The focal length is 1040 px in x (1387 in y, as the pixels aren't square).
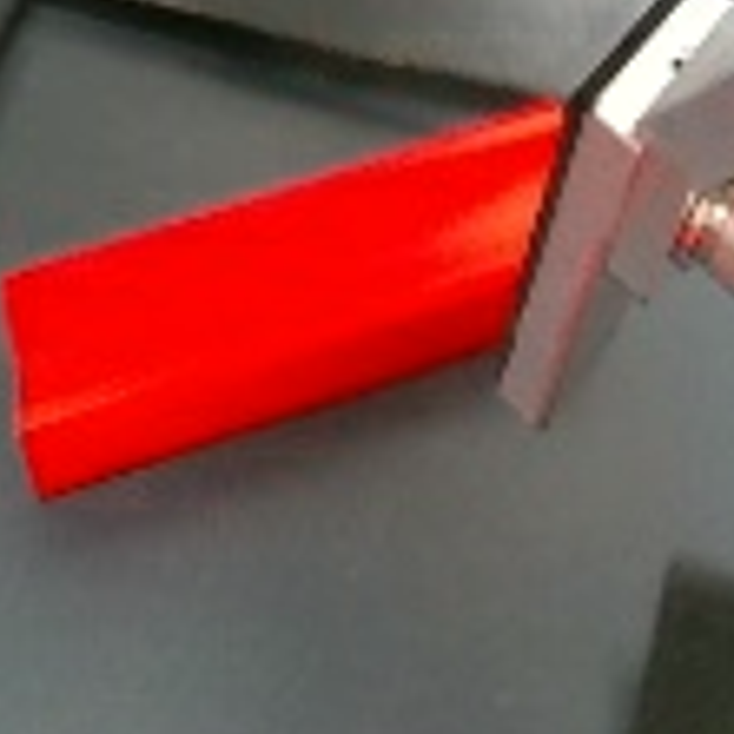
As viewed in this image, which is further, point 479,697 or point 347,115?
point 347,115

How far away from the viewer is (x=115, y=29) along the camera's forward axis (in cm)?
32.3

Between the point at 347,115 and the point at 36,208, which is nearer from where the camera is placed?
the point at 36,208

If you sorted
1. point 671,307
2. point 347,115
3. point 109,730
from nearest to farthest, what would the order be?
point 109,730 → point 671,307 → point 347,115

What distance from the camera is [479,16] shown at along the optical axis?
302 millimetres

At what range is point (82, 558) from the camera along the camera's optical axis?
238mm

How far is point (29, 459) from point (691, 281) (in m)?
0.174

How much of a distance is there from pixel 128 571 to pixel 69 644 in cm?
1.8

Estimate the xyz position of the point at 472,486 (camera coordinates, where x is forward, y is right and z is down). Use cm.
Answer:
(25.4, 2.4, 2.1)

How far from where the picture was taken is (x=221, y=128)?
30.5 cm

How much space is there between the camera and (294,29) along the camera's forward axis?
310 millimetres

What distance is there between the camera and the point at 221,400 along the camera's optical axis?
9.53 inches

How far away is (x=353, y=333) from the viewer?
0.814ft

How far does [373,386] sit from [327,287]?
2.2 centimetres

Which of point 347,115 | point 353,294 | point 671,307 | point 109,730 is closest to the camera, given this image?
point 109,730

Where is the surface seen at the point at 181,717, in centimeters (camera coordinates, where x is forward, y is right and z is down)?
(22.3, -4.0, 5.7)

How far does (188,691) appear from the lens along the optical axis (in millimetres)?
225

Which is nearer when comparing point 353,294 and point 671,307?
point 353,294

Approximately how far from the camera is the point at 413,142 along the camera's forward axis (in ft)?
1.006

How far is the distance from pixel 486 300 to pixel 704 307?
0.064m

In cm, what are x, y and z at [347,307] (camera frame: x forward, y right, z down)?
(24.9, -0.5, -1.1)

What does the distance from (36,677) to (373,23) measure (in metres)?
0.170

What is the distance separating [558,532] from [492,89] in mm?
107
